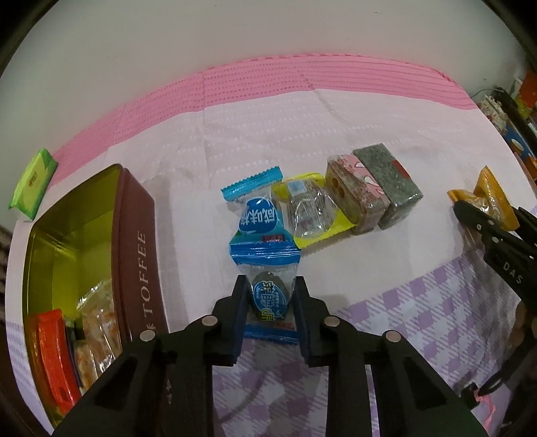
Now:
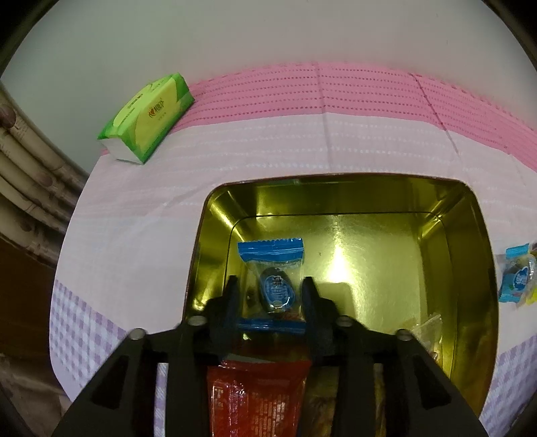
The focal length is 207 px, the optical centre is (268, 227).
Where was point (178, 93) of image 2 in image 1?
[45, 163]
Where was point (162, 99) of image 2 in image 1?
[36, 171]
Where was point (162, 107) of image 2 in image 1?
[36, 176]
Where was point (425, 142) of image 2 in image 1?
[169, 133]
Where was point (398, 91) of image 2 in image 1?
[175, 95]
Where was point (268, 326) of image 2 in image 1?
moved
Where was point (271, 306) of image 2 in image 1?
moved
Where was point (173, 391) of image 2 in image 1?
on the gripper
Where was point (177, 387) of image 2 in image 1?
on the gripper
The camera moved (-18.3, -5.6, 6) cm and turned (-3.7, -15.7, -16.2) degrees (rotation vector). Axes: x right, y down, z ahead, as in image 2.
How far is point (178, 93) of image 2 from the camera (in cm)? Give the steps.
In image 1: (45, 163)
Lens distortion: too large to triangulate
Depth by eye ≈ 23.0 cm
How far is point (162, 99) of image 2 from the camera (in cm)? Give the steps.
In image 1: (36, 171)
Lens distortion: too large to triangulate
Depth by eye ≈ 21.3 cm
